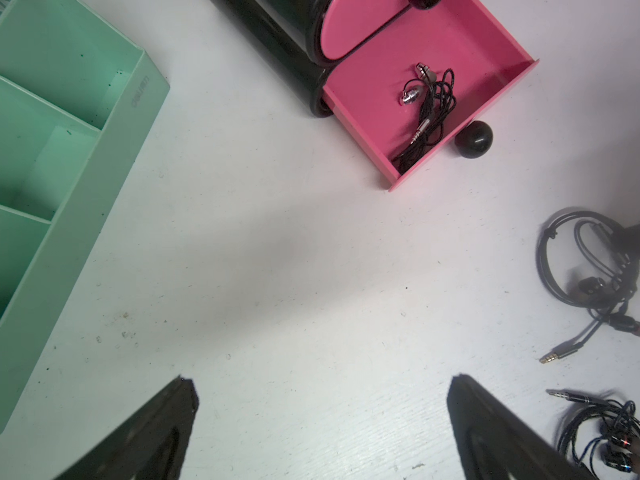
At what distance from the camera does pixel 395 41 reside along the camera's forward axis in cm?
27.9

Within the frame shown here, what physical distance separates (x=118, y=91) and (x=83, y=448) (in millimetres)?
308

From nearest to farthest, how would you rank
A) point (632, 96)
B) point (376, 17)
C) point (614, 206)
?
point (376, 17) → point (614, 206) → point (632, 96)

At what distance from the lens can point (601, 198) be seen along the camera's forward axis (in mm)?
252

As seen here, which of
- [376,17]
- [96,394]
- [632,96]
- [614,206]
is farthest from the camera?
[632,96]

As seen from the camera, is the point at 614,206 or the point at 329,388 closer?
the point at 329,388

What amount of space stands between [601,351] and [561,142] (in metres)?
0.184

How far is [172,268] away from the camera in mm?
246

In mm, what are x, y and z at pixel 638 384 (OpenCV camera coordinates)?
(264, 112, 219)

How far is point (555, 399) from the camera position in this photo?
218 mm

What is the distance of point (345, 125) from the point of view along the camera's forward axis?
24.9 cm

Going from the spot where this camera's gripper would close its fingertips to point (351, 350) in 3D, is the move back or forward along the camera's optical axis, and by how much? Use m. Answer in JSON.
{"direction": "forward", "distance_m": 0.133}

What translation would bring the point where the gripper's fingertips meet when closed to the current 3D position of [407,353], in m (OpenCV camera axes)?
(0.073, 0.040, 0.132)

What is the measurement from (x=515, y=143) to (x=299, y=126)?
0.218m

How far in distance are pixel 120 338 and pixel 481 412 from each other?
0.271m

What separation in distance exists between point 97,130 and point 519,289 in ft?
1.269

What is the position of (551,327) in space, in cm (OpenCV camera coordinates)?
(20.0, 7.0, 22.9)

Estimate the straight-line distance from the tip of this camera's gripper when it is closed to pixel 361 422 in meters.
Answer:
0.154

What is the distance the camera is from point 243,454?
215 mm

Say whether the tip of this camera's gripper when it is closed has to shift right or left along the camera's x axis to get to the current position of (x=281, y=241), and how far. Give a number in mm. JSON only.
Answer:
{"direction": "left", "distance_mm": 37}

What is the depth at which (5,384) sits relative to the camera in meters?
0.212

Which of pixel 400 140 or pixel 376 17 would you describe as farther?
pixel 400 140

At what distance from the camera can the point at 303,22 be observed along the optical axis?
17.4 centimetres

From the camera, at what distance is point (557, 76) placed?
0.921ft

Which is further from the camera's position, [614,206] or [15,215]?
[614,206]

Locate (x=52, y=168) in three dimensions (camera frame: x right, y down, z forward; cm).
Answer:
(-23.6, -5.9, 24.0)

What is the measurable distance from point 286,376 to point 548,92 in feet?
1.219
